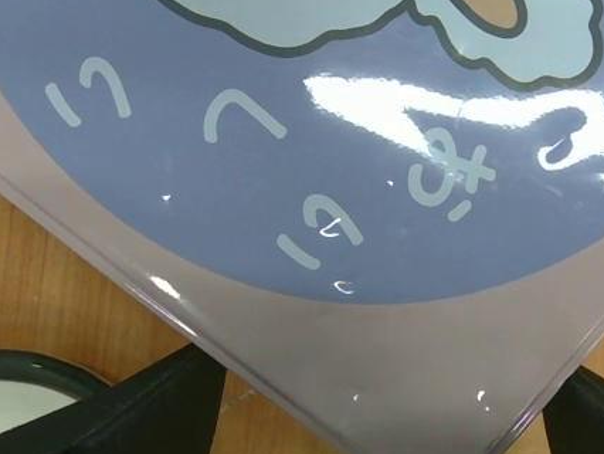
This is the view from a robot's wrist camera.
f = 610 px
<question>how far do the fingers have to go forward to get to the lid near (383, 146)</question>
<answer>0.014 meters or so.</answer>
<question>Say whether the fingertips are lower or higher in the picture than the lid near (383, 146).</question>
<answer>The fingertips are lower in the picture.</answer>
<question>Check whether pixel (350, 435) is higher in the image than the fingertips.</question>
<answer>No.</answer>
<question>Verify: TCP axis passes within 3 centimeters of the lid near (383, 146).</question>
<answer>No</answer>
